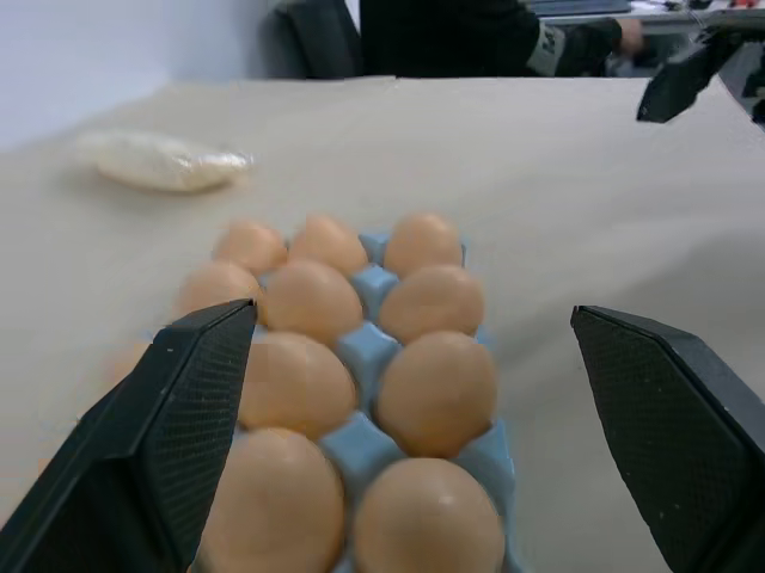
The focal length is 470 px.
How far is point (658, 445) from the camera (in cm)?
7.2
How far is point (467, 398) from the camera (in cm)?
15.3
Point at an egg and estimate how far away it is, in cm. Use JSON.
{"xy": [426, 518], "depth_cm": 11.7}
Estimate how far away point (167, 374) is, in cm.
6.6
